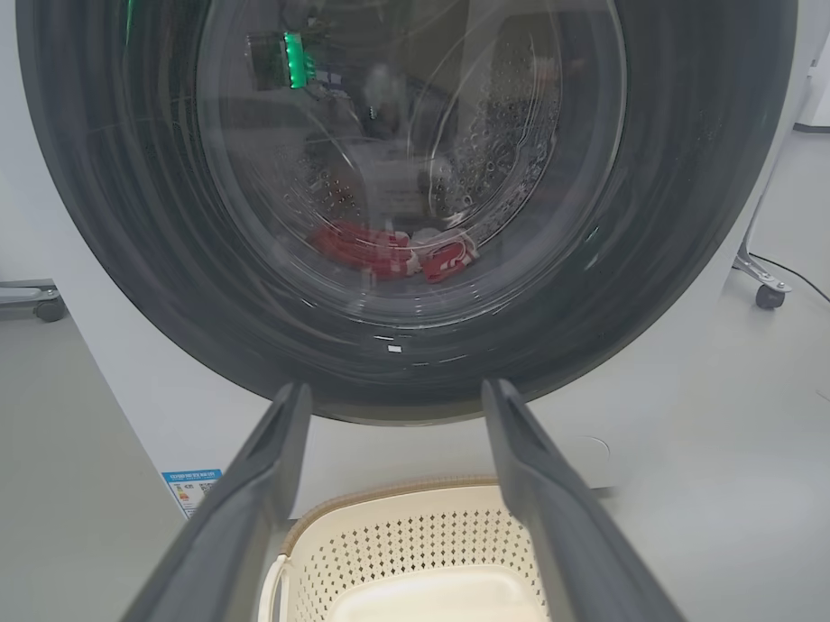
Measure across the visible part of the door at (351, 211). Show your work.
Physical span ≈ 41.9 cm
Endpoints: (69, 211), (733, 211)
Apparent span = 733 − 69 = 664 px
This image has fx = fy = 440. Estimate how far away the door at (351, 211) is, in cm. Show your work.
Distance = focal length × physical span / apparent span = 440 × 41.9 / 664 = 27.8 cm
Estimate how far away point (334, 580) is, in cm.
42.9
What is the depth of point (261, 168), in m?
0.315
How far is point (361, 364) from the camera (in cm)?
33.5
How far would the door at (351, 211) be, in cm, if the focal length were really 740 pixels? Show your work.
Distance = focal length × physical span / apparent span = 740 × 41.9 / 664 = 46.7 cm
